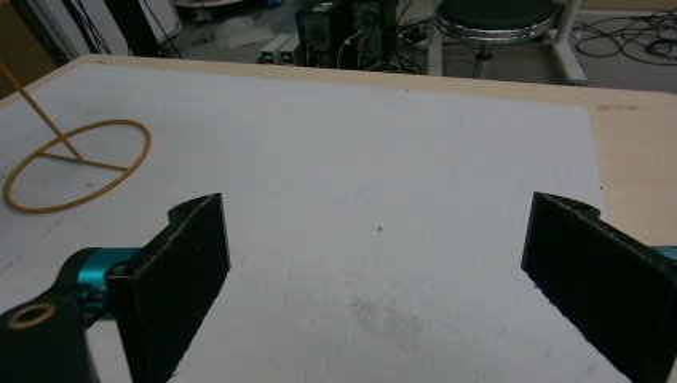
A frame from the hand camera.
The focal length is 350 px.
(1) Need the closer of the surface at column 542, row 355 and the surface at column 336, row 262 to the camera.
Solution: the surface at column 542, row 355
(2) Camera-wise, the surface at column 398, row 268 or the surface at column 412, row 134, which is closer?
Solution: the surface at column 398, row 268
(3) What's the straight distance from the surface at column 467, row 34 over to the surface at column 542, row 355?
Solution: 93.4 centimeters
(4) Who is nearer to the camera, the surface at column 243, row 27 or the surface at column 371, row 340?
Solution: the surface at column 371, row 340
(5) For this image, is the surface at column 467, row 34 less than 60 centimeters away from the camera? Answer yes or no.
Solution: no
